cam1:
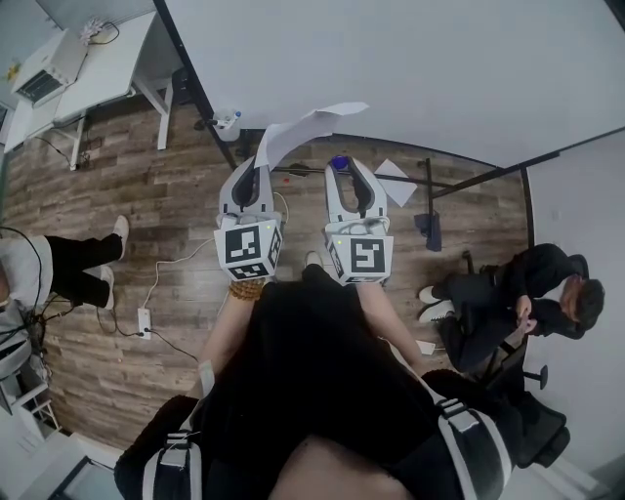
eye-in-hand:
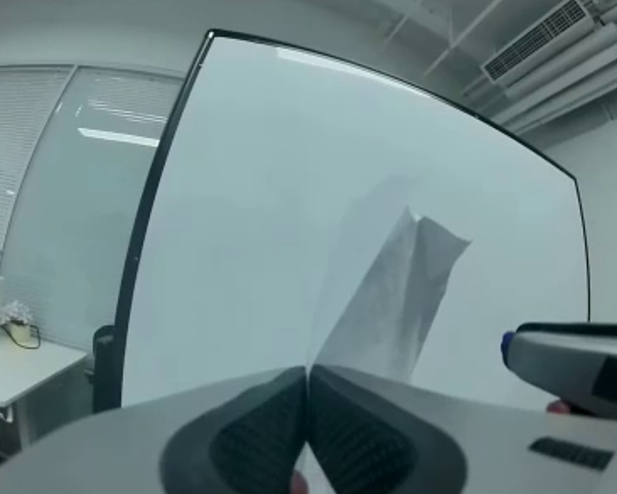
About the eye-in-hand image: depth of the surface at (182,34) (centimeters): 134.9
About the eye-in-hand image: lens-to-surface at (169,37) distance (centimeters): 131.9
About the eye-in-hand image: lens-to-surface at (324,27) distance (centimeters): 169.9
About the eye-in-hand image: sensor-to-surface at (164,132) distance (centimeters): 34.5
